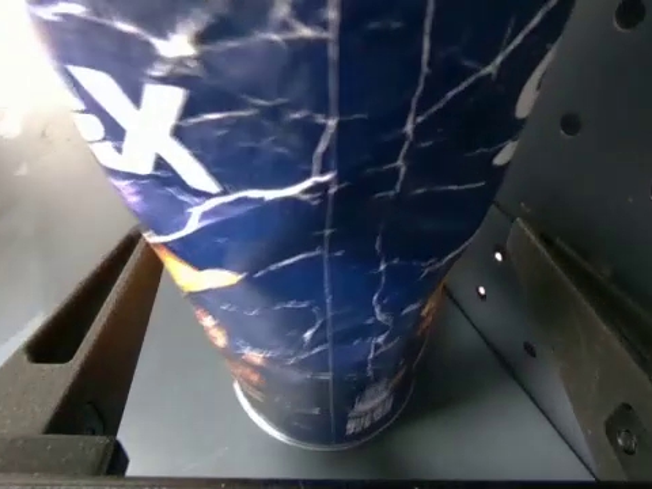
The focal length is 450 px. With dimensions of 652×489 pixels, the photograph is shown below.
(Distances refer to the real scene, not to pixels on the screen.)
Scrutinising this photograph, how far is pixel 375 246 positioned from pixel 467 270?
3.92 inches

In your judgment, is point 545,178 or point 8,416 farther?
point 545,178

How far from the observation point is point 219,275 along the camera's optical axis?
65mm

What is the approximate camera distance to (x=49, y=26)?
0.040 metres

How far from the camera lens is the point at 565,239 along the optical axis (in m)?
0.105

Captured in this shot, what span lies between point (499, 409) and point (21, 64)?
36.2 centimetres

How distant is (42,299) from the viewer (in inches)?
7.18

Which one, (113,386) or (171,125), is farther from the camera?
(113,386)

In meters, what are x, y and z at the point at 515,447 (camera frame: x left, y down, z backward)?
(-0.058, 0.062, -0.138)

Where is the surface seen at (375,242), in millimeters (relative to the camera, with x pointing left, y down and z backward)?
(-7, 0, -61)

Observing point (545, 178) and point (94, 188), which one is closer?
point (545, 178)

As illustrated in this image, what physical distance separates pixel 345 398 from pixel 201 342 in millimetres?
82

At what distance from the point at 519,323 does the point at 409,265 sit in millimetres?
84

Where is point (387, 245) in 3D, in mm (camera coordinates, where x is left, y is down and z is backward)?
(-8, 0, -62)

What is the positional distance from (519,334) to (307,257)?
10.2 cm

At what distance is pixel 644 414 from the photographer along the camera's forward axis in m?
0.076

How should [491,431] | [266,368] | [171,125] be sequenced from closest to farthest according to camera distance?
[171,125] → [266,368] → [491,431]

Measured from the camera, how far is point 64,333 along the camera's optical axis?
8.2 centimetres

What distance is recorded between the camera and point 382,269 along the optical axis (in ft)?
0.218

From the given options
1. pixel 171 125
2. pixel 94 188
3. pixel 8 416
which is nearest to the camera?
pixel 171 125

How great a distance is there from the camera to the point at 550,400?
0.137 meters

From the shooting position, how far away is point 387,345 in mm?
88

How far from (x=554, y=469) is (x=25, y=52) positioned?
39.9cm
